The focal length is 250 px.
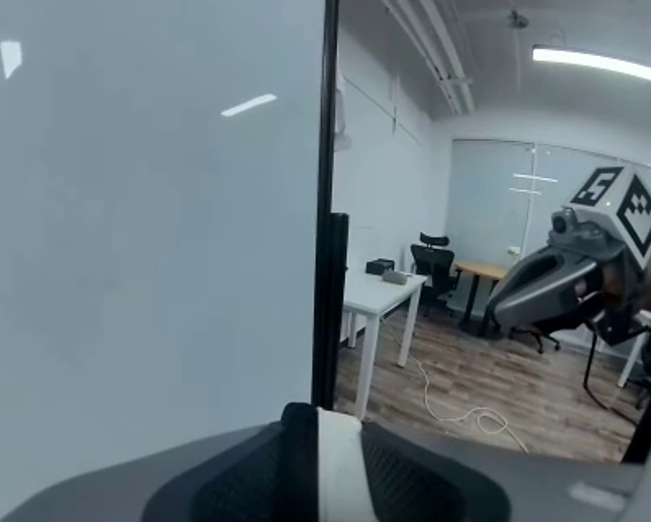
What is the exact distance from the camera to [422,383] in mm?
1667

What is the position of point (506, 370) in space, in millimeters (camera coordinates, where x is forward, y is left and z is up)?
(1836, -1672, -938)

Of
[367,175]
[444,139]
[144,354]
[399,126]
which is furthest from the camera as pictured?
[444,139]

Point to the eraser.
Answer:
(342, 485)

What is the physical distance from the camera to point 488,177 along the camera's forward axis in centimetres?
290.1

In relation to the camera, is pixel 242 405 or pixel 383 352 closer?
pixel 242 405

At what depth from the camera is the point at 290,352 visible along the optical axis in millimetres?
242

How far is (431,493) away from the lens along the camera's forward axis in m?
0.055

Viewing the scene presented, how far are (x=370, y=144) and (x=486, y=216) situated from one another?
1940mm

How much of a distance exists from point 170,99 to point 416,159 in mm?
3153

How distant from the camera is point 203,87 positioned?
5.28 inches

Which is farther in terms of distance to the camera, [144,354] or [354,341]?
[354,341]

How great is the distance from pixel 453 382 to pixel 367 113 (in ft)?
7.471

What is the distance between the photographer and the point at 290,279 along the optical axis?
0.744 ft

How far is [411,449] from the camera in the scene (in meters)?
0.068

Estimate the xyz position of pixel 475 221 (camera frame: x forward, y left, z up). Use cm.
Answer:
(300.3, -193.9, 55.7)

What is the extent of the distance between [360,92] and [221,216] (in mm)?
2181

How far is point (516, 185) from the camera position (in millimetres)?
2723
